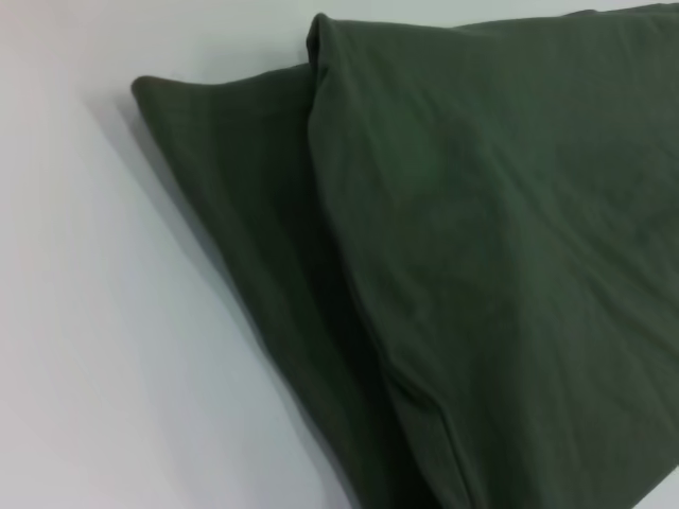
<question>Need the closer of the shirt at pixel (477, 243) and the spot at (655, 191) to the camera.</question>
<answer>shirt at pixel (477, 243)</answer>
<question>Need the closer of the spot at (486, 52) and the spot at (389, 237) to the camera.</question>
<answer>spot at (389, 237)</answer>
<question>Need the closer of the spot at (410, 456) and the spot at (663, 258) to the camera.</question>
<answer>spot at (410, 456)</answer>
